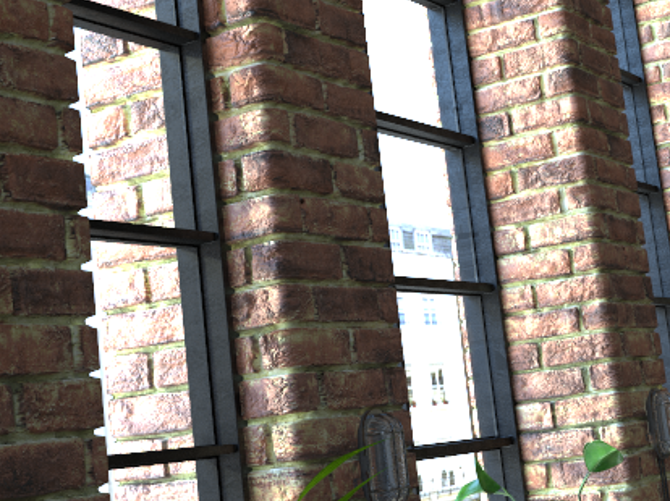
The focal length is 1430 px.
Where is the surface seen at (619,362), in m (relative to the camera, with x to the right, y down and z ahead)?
(0.62, 0.24, 3.08)

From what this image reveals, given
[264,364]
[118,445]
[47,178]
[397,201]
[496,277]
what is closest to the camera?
[47,178]

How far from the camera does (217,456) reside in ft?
6.86

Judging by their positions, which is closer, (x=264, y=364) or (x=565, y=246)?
(x=264, y=364)

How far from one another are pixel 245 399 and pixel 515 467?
4.02 feet

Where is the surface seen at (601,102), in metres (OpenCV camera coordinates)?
(0.62, -0.35, 3.30)

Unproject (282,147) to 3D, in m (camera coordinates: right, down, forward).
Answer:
(-0.08, -0.15, 2.13)

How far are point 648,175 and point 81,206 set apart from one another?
9.44ft

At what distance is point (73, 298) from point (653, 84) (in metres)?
3.00

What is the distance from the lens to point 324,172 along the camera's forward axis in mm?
2194

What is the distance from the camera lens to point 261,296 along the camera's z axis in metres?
2.08

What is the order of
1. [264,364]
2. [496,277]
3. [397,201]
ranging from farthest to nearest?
[496,277] > [397,201] > [264,364]

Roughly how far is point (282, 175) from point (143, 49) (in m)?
0.28

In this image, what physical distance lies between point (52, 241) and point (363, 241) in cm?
72

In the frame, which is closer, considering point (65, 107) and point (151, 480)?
point (65, 107)

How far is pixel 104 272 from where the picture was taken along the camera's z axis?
195cm

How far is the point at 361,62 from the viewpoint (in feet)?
7.71

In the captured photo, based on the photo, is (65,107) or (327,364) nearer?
(65,107)

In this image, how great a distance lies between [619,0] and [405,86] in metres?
1.54

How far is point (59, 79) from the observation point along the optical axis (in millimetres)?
1717

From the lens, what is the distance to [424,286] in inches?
116

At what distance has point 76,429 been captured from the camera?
5.41 feet

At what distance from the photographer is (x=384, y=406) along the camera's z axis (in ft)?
7.39
